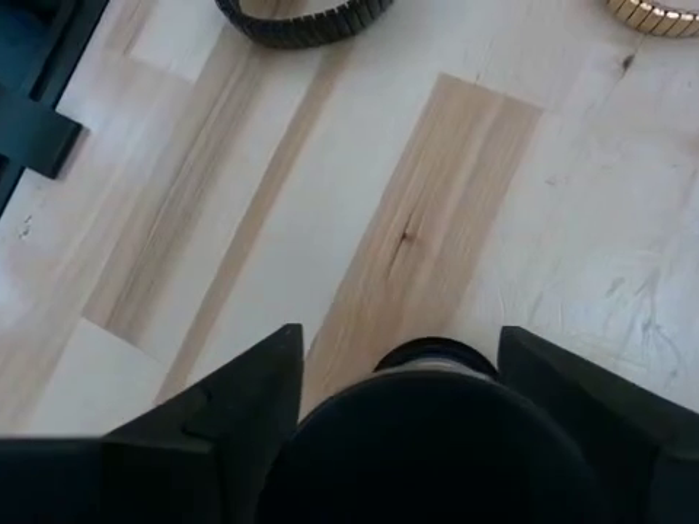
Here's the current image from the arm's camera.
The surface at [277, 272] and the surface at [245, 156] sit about 4.6 centimetres from each other.
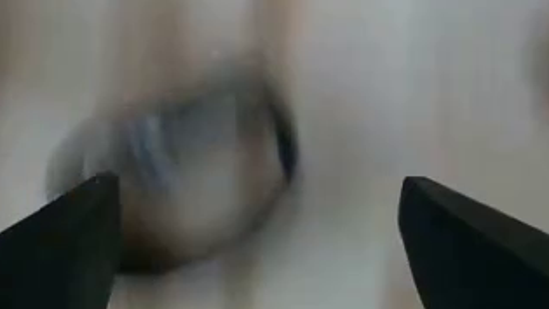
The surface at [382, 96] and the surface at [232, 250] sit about 6.1 centimetres from each other.
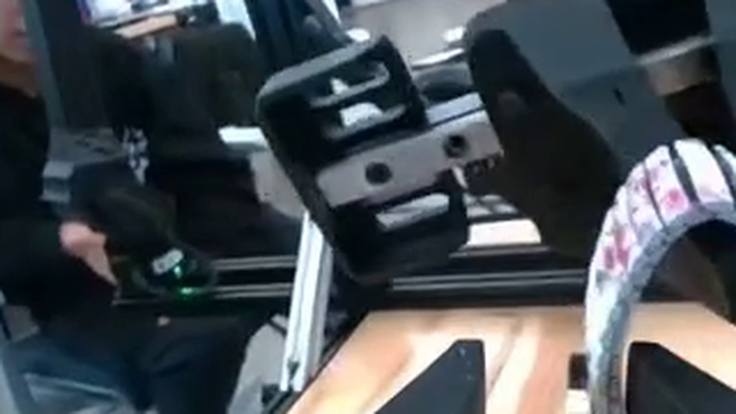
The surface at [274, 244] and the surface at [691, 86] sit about 128.6 centimetres from each other.
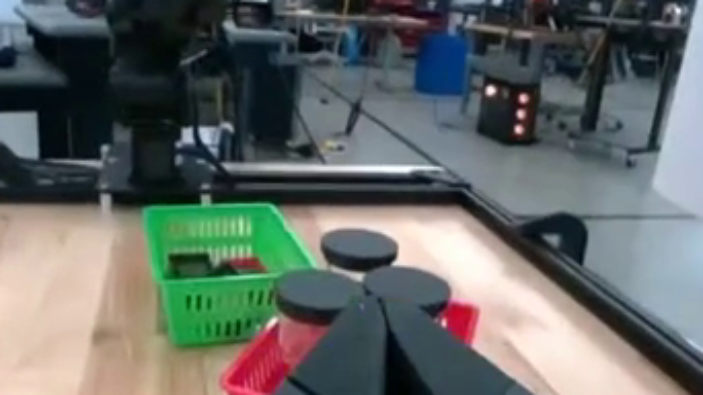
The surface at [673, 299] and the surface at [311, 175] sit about 223.6 centimetres from each other.
